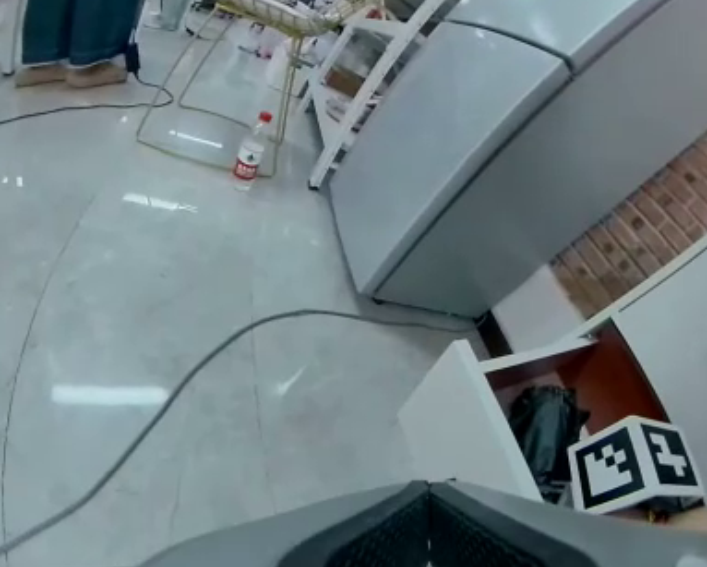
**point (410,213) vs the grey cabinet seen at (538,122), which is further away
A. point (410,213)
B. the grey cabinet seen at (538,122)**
A.

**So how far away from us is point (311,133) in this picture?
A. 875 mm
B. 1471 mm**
B.

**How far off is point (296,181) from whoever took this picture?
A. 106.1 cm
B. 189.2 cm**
A.

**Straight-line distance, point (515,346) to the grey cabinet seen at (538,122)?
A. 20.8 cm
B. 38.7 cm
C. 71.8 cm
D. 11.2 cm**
C.

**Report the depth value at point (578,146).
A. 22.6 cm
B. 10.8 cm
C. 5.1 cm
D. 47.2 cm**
D.

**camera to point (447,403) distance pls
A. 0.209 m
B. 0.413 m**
A.

